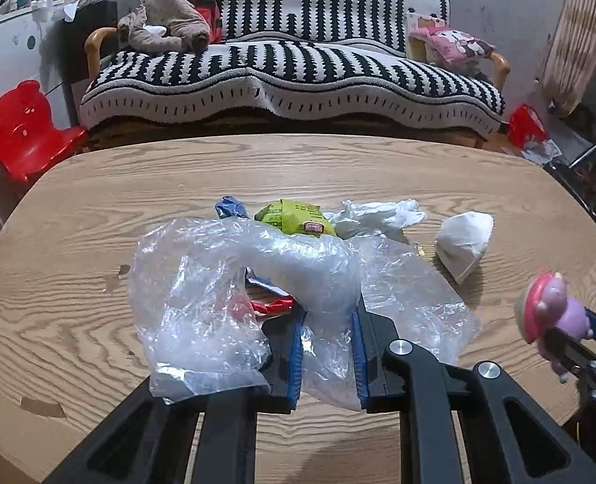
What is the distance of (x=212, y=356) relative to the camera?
2.87 inches

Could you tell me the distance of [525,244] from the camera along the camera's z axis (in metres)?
0.34

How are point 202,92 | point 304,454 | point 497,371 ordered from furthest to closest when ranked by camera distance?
point 202,92 > point 304,454 > point 497,371

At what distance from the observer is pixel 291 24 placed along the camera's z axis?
1039mm

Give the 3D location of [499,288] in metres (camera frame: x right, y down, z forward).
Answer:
(0.240, 0.061, 0.284)

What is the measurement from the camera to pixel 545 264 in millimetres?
312

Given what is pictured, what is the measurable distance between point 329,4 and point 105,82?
40.65 inches

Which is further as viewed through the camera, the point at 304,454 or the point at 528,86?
the point at 528,86

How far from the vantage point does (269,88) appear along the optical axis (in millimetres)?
788

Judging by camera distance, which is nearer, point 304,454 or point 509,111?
point 304,454

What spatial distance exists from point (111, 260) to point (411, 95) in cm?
96.4

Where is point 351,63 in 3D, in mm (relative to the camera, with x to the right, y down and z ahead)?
(170, -599, 827)

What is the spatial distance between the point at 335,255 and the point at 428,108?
39.52 inches

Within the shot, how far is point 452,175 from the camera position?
0.44 m

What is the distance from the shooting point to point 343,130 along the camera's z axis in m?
0.91

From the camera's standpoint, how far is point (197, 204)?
1.148 ft

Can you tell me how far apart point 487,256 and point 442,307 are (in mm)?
252

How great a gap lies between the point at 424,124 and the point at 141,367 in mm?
1057

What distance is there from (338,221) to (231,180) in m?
0.17

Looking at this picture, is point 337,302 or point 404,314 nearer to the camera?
point 337,302

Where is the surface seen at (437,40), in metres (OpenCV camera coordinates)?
(0.597, -0.885, 0.933)

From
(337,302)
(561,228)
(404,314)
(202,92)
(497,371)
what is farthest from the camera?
(202,92)

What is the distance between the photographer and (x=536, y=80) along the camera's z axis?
1.45m
